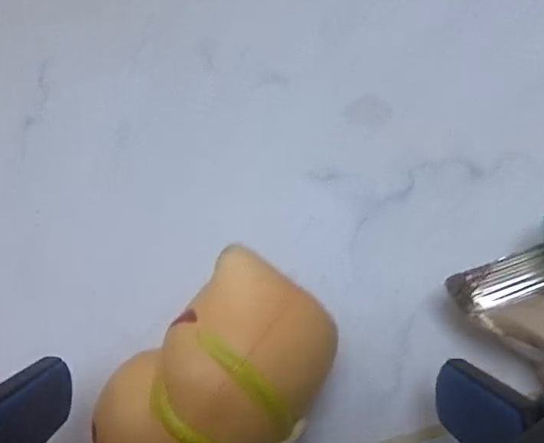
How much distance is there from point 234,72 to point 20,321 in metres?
0.145

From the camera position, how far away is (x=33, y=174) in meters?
0.240

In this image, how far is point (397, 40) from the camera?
0.264m

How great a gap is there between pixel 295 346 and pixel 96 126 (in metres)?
0.157

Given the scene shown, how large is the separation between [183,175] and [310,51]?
0.089 metres

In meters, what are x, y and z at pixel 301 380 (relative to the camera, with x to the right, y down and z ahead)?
(0.008, 0.040, 0.142)

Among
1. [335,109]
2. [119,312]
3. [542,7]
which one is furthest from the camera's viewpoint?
[542,7]

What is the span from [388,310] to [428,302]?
0.014 metres

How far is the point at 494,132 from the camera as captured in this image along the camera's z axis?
23.0 centimetres

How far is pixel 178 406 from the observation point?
135mm

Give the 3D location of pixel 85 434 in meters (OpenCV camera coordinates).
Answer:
(-0.062, 0.071, 0.176)

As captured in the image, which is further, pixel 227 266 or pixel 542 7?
pixel 542 7

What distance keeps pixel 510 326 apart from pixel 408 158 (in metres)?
0.085

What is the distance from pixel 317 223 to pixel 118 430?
0.354 feet

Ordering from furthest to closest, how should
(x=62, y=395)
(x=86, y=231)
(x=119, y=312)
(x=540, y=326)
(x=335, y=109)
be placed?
(x=335, y=109) → (x=86, y=231) → (x=119, y=312) → (x=540, y=326) → (x=62, y=395)

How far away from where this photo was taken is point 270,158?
232 mm

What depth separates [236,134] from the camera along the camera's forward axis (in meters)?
0.240

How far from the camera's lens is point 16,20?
1.009 feet

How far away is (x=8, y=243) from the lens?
22.1 centimetres

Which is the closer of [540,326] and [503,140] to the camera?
[540,326]

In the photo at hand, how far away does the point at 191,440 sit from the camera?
5.23 inches

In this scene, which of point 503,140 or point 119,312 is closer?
point 119,312

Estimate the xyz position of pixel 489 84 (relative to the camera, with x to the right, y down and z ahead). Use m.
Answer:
(0.099, -0.063, 0.245)
